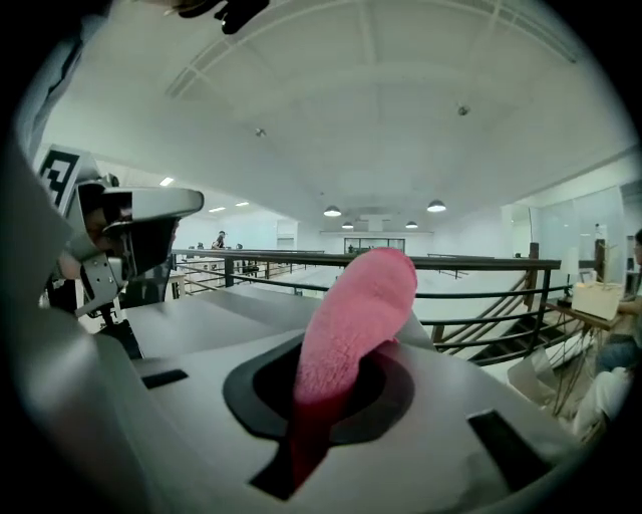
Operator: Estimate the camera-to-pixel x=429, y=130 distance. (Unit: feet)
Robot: About 7.0 feet
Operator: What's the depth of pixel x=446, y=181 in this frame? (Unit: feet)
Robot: About 12.0 feet
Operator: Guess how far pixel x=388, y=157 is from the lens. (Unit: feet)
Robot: About 10.6 feet
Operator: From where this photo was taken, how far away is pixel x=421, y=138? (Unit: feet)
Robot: About 7.9 feet
